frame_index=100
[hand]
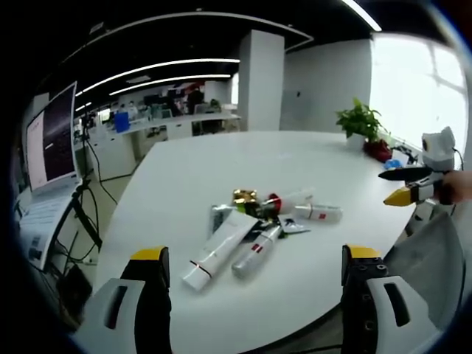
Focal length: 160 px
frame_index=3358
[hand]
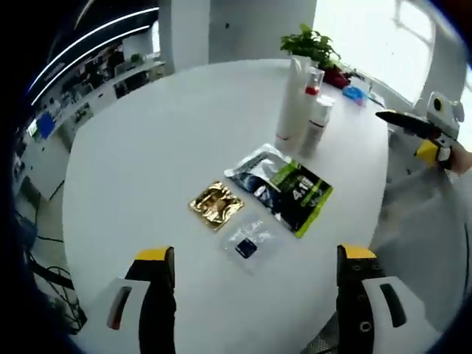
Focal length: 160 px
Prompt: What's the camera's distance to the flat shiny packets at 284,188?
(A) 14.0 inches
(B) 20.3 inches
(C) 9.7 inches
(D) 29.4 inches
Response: C

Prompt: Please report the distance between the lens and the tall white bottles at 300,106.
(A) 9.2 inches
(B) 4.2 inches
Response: A

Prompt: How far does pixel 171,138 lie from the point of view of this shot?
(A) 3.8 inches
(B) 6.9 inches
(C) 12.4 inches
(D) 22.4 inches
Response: C

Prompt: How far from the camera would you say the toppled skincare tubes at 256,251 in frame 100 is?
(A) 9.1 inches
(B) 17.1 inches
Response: A

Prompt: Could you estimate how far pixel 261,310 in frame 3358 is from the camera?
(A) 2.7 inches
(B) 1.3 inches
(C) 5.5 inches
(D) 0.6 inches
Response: C

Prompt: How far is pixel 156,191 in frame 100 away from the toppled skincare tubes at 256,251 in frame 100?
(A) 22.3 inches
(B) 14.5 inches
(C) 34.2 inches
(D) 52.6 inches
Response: B

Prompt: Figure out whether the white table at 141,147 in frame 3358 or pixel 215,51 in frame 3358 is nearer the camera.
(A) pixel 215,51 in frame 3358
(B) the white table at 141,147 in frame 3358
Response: B

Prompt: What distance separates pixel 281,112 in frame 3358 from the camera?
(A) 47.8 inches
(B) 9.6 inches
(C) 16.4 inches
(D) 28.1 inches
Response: B

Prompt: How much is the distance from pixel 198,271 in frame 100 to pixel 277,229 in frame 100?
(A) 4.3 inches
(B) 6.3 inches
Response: B

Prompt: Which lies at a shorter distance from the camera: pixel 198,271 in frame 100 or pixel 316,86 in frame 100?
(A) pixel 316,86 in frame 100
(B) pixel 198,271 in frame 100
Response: B

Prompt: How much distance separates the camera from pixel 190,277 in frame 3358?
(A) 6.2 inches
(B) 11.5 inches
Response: A

